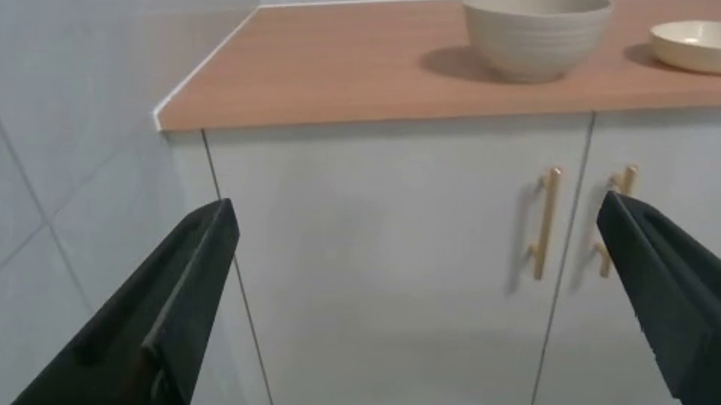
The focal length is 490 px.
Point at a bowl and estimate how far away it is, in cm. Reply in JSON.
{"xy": [537, 30], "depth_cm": 44.8}
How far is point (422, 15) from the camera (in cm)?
81.4
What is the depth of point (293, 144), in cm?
49.5
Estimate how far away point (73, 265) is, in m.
0.342
